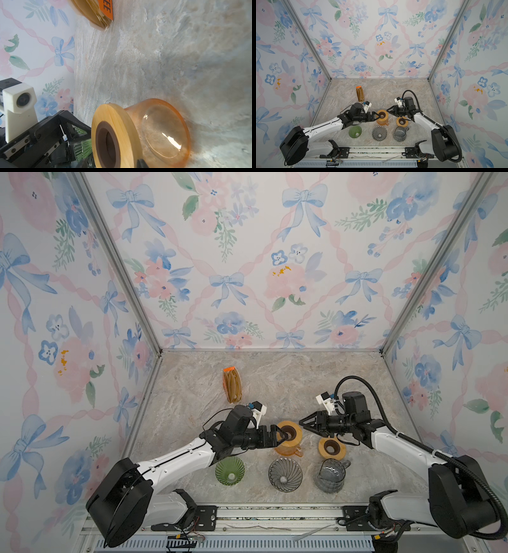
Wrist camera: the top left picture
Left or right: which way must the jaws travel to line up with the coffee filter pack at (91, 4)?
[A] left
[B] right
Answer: A
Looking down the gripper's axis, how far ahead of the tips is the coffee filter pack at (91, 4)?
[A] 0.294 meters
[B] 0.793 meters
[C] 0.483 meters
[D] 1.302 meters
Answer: A
